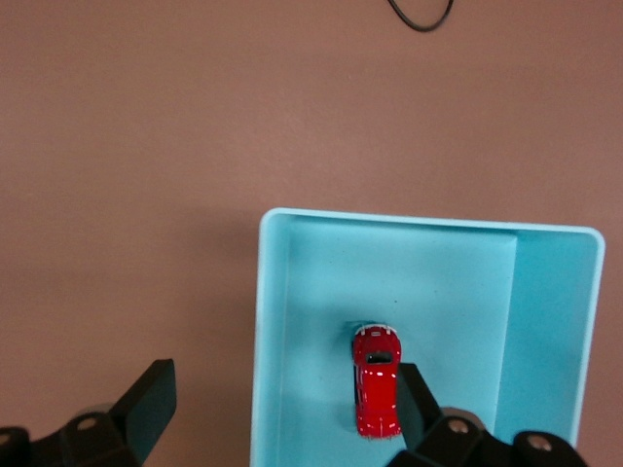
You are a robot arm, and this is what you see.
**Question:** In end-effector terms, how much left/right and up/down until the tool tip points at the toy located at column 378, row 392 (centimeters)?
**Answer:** right by 7.0 cm, then down by 10.2 cm

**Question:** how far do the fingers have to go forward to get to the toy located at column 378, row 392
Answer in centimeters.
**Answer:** approx. 16.3 cm

